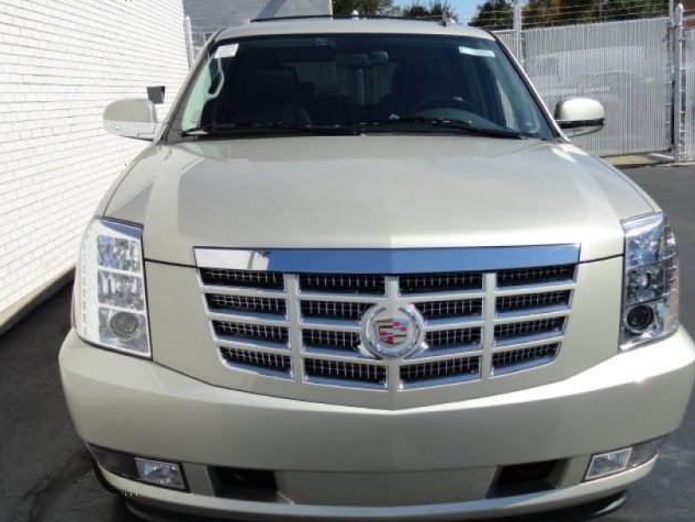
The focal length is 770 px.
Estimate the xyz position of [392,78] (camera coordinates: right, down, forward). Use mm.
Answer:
(221, -894, 3770)

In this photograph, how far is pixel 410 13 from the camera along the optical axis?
1925 inches

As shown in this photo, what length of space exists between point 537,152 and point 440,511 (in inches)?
57.9

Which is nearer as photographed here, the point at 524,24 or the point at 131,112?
the point at 131,112

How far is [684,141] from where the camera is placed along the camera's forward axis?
13.4 metres

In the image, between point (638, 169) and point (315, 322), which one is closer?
point (315, 322)

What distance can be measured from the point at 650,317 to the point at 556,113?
1963 mm

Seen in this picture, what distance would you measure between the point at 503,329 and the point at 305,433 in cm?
61

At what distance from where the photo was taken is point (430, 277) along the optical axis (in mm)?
2041

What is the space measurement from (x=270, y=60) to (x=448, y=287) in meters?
2.18

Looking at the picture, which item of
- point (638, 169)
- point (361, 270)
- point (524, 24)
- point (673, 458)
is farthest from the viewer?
point (524, 24)

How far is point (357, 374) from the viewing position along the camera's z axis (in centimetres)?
207

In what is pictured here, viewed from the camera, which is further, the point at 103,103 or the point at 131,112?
the point at 103,103

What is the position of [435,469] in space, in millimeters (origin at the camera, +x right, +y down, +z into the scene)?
(238, 566, 2068)

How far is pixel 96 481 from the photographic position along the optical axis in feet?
10.4

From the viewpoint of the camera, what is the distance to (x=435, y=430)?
80.6 inches

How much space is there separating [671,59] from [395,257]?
1306cm

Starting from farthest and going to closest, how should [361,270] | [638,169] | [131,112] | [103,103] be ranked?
[638,169]
[103,103]
[131,112]
[361,270]

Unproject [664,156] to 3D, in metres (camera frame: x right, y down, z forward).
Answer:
(5.76, -1.89, 13.95)

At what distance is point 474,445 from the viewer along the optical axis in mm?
2060

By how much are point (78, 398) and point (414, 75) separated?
2333mm

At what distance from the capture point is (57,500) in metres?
3.07

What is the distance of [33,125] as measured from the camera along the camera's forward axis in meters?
6.10
